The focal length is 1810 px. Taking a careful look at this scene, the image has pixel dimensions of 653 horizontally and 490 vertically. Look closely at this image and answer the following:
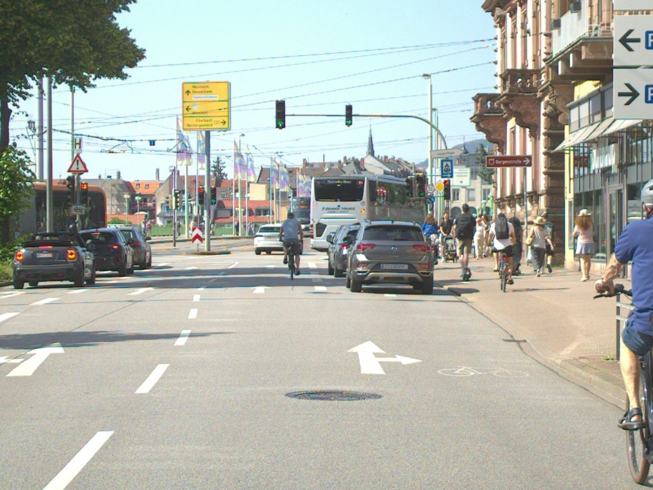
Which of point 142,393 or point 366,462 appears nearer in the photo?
point 366,462

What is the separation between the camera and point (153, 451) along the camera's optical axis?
38.2ft

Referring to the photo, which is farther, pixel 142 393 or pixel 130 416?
pixel 142 393

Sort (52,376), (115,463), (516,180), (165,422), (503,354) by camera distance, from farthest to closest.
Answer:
1. (516,180)
2. (503,354)
3. (52,376)
4. (165,422)
5. (115,463)

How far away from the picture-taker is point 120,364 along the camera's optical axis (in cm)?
1856

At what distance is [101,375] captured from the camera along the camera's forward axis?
57.3 feet

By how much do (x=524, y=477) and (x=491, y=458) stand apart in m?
0.79

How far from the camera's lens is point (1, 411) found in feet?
47.2

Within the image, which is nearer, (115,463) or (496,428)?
(115,463)

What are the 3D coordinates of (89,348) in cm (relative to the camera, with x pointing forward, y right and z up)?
(2095, -275, -119)

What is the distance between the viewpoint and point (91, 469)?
10824 mm

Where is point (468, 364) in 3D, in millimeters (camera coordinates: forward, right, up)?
(19379, 1519, -1274)

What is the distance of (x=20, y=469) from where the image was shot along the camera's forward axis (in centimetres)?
1087

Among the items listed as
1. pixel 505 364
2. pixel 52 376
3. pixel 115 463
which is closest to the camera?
pixel 115 463

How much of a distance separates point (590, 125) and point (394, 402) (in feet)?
119

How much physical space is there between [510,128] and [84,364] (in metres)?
51.4

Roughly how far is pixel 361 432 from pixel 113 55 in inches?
1320

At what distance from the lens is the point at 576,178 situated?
57.5 m

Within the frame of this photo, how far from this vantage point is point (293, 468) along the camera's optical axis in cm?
1086

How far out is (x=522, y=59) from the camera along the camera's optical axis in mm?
68874

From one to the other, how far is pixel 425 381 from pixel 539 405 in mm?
2172

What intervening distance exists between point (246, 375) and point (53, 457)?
5.98 meters

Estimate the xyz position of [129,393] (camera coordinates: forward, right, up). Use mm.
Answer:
(15676, -1709, -1279)
